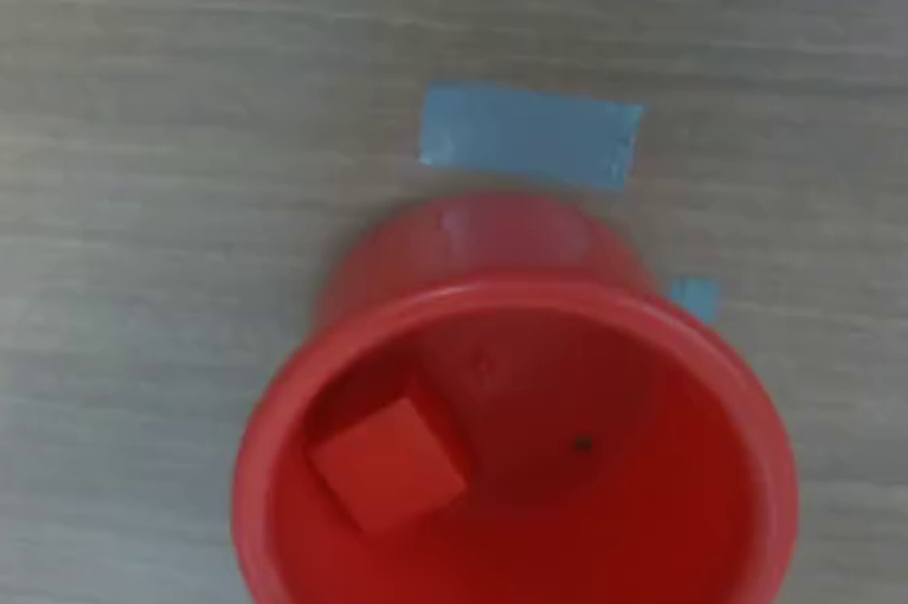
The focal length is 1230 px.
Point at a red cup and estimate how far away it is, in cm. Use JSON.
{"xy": [506, 458], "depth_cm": 27.8}
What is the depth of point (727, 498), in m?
0.218
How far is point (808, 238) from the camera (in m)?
0.260
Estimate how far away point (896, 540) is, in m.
0.290
